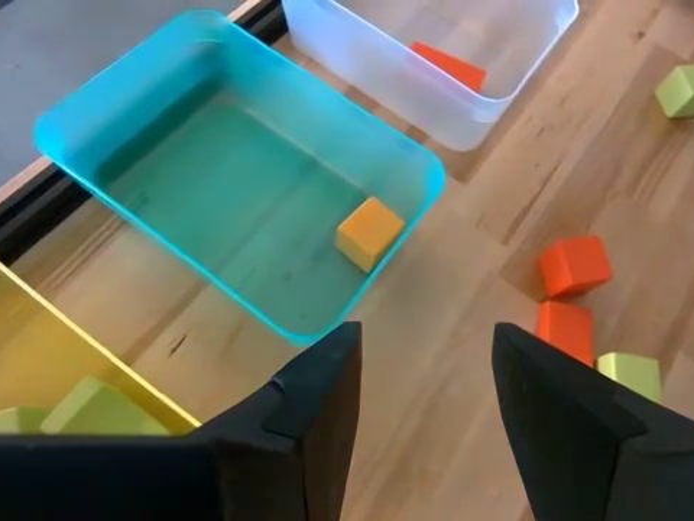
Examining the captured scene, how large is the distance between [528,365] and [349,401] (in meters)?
0.033

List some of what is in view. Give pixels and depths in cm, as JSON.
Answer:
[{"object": "teal bin", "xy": [404, 145], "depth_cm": 26.2}, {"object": "orange block", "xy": [369, 230], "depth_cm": 27.4}]

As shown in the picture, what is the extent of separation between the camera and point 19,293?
27.8cm

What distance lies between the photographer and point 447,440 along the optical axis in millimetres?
257

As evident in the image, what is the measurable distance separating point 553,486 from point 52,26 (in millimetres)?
1795

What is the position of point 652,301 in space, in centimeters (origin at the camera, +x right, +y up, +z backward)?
(20.8, -2.8, -29.8)

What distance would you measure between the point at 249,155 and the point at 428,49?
15.9cm

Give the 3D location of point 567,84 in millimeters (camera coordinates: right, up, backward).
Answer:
(182, 145, -369)

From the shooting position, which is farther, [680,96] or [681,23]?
[681,23]

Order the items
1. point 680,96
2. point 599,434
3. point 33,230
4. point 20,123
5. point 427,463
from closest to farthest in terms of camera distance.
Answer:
point 599,434
point 427,463
point 33,230
point 680,96
point 20,123

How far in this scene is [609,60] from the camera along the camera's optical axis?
0.384 m

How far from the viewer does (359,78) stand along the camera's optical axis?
1.117 ft

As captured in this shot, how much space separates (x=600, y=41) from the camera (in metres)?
0.392

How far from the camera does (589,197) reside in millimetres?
328

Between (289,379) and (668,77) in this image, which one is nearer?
(289,379)

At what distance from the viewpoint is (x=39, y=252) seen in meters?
0.291

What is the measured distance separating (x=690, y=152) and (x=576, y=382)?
382 mm

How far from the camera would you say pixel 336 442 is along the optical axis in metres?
0.074
